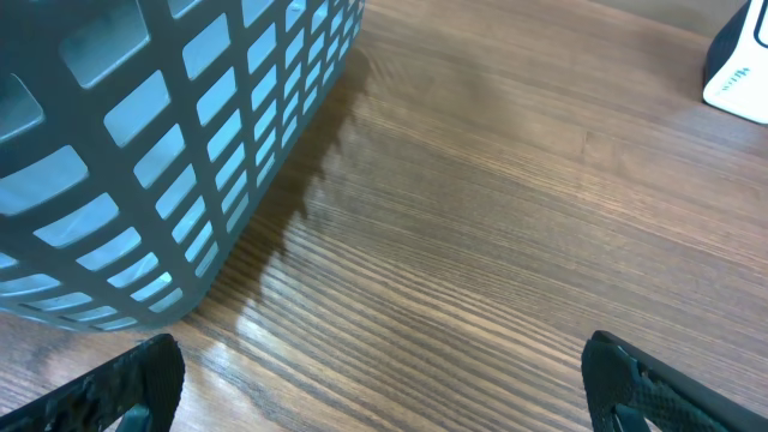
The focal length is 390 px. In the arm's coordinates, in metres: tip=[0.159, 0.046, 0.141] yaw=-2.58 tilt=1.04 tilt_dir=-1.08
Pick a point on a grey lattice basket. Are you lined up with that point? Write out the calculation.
Grey lattice basket: at (174, 174)
Spot straight below the gripper: (349, 420)
Error right in the picture ≈ -0.077 m
Error up in the picture ≈ 0.071 m
Picture right, in the arm's axes = (cos(yaw), sin(yaw)) = (cos(-2.58), sin(-2.58)) = (-0.846, -0.533)
Picture up, in the arm's axes = (-sin(yaw), cos(yaw)) = (0.533, -0.846)
Move = error right * picture right + error up * picture up = -0.077 * (-0.846, -0.533) + 0.071 * (0.533, -0.846) = (0.103, -0.019) m
New position = tip + move = (0.159, 0.046) + (0.103, -0.019) = (0.262, 0.027) m
Distance to move = sqrt(0.103^2 + (-0.019)^2) = 0.105 m
Lined up (within 0.02 m)? 0.105 >= 0.02, so no
